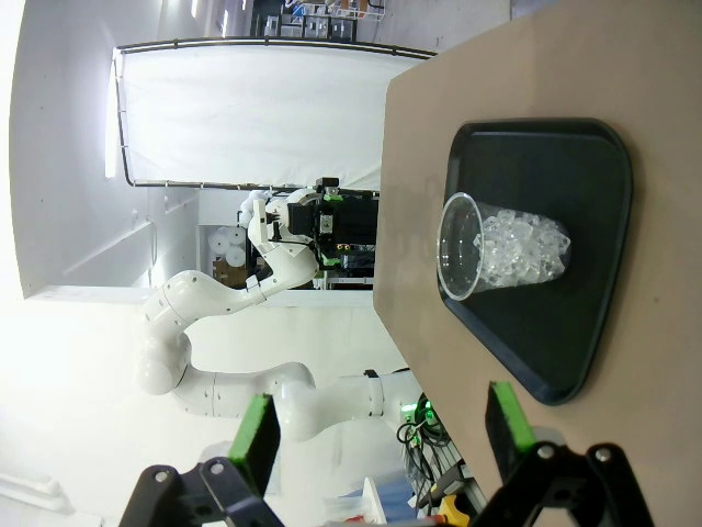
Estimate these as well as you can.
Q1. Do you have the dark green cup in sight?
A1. Nope

Q2. Where in the image can you see the cup?
A2. 499,247

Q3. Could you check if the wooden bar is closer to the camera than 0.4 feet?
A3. I don't see the wooden bar anywhere in the frame.

Q4. What's the camera's distance to the spot at 165,246 (feet)? Tell me briefly.
A4. Approximately 14.2 feet.

Q5. Is the gap between the camera and the spot at 203,17 smaller than 30 feet?
A5. Yep

